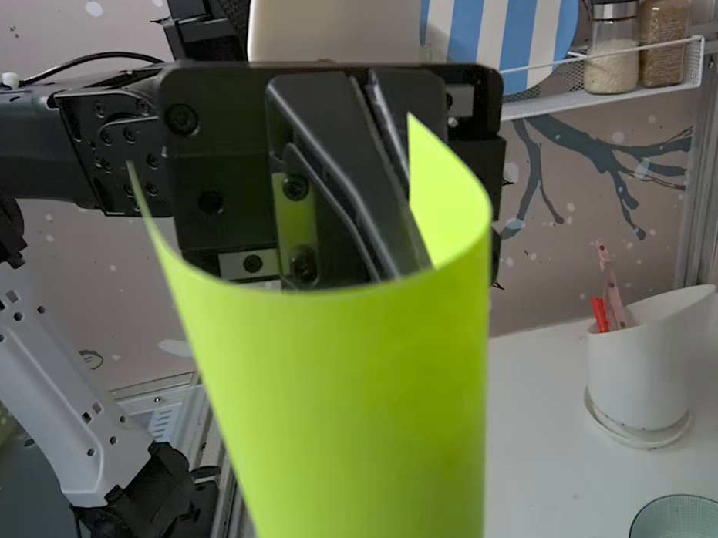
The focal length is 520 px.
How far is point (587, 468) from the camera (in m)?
0.57
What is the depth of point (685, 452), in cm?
57.3
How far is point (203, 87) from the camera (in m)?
0.13
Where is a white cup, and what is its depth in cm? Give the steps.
Position in the image: (641, 358)
Edges: (625, 443), (654, 296)
Apparent size = sqrt((654 - 625)^2 + (443 - 296)^2) = 150 px
True size: about 16.2 cm
Distance from the camera = focal length * true size / apparent size = 520 * 16.2 / 150 = 56.2 cm
